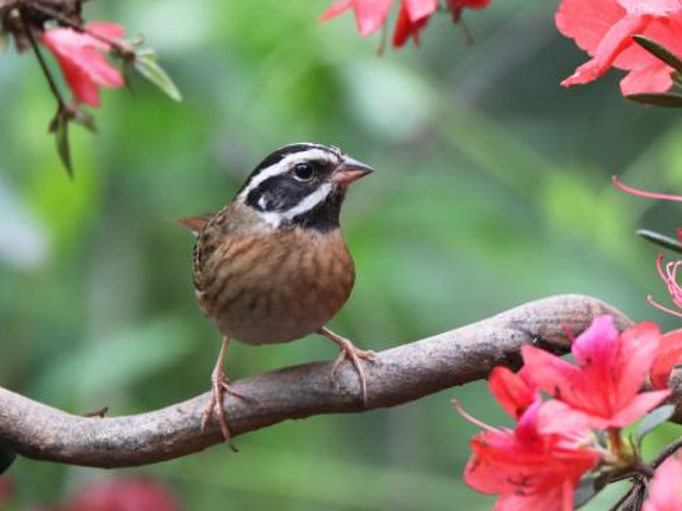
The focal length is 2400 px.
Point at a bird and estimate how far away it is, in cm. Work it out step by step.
Pixel: (277, 259)
Opposite edges: (226, 440), (312, 142)
Size in the image = sqrt((312 - 226)^2 + (440 - 142)^2) = 310 px
Physical size ≈ 11.4 cm
Distance from the camera = focal length * physical size / size in the image = 2400 * 11.4 / 310 = 88.3 cm
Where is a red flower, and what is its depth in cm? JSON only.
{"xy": [670, 6], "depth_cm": 61.1}
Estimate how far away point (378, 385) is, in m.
0.644
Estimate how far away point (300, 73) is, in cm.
114.4
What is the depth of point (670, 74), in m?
0.621
